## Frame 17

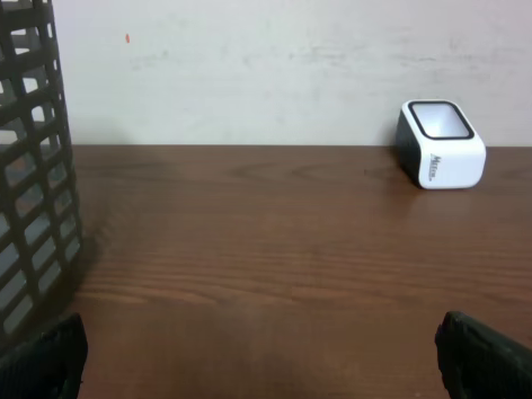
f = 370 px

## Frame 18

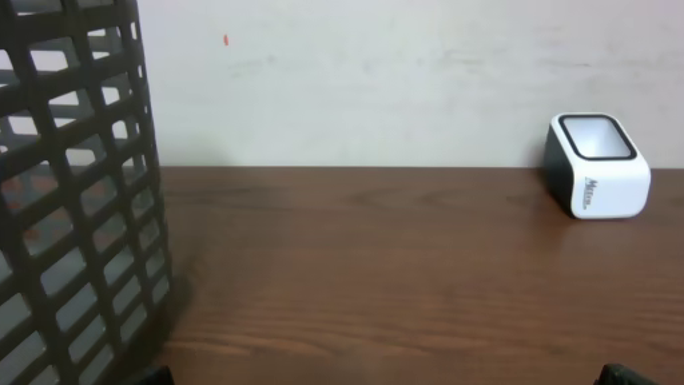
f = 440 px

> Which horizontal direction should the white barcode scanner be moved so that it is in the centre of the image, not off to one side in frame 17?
left
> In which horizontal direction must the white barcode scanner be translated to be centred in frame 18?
left
